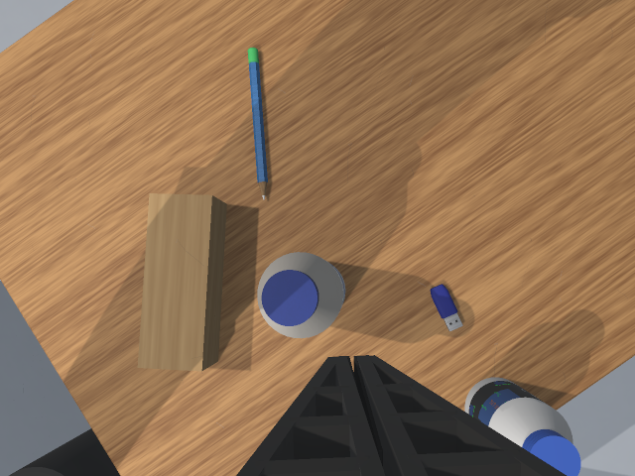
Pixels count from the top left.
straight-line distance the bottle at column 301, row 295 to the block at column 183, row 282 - 6 inches.
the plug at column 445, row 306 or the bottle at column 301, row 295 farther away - The plug.
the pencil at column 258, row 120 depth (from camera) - 17 inches.
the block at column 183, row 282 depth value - 16 inches.
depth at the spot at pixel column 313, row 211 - 17 inches.
